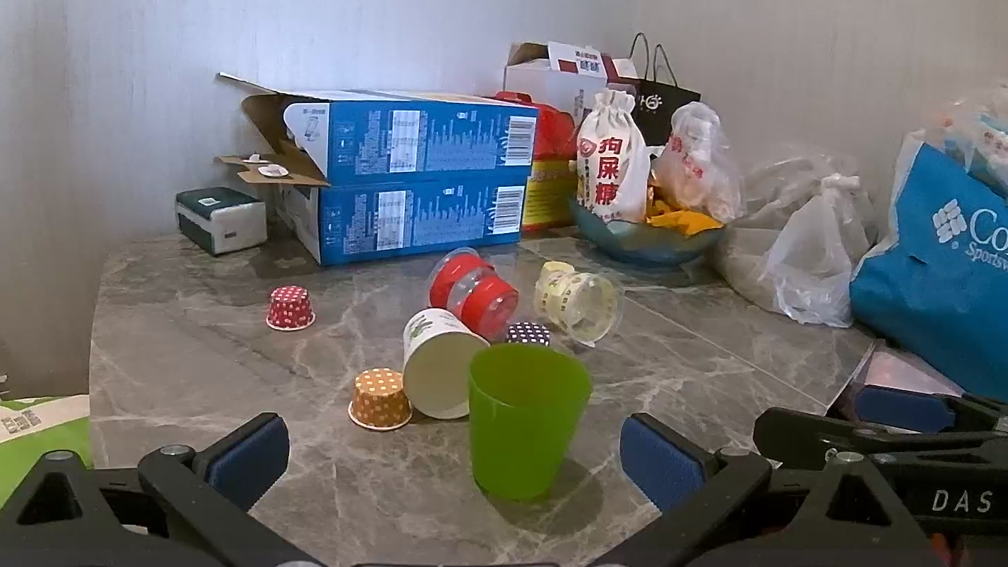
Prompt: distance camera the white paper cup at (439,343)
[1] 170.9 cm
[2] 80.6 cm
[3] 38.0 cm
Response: 3

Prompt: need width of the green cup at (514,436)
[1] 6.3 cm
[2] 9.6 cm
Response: 1

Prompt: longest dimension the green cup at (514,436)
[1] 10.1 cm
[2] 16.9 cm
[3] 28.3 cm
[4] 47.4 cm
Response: 1

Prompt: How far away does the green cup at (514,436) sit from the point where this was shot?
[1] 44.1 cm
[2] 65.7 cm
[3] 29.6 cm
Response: 3

